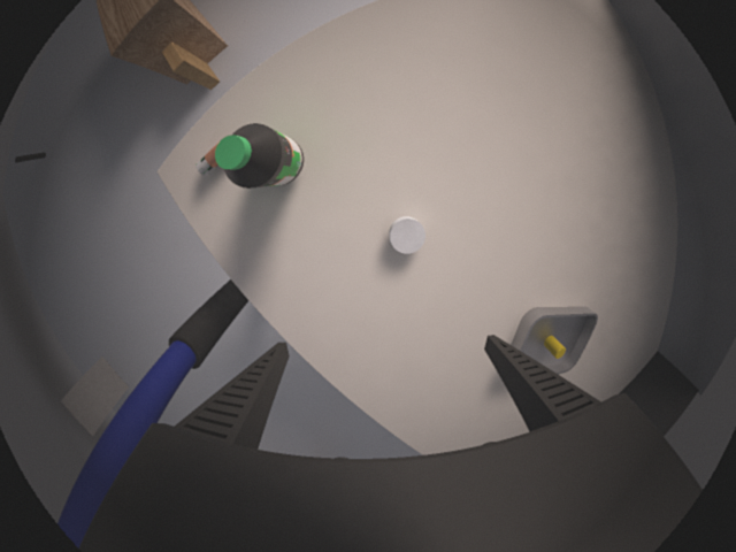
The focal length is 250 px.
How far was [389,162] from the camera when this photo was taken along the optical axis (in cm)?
30.9

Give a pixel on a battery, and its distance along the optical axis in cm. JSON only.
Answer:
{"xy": [207, 162], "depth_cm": 27.0}

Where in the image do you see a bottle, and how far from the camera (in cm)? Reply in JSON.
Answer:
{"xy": [259, 156], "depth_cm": 19.1}

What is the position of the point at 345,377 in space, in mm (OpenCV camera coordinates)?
(-43, 196, 447)

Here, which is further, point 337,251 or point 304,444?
point 304,444

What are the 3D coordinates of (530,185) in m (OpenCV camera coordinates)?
(0.263, -0.146, 0.321)

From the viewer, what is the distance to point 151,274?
3.707 feet

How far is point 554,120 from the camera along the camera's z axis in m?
0.276

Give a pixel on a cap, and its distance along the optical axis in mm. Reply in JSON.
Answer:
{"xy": [406, 235], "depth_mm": 330}

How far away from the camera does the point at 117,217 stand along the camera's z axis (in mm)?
974

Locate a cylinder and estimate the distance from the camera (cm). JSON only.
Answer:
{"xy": [554, 347], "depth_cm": 40.5}

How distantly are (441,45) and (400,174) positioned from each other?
222 mm

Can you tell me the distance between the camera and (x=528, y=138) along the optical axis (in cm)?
29.2

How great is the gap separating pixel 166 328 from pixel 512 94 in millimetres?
2009

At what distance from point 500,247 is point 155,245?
5.333ft

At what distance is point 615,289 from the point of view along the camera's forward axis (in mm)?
409

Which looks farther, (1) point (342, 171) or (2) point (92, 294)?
(2) point (92, 294)

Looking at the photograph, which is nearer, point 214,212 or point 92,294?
point 214,212

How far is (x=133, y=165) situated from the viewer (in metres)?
0.873

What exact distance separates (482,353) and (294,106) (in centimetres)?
53.4

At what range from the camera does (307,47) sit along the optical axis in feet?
0.776
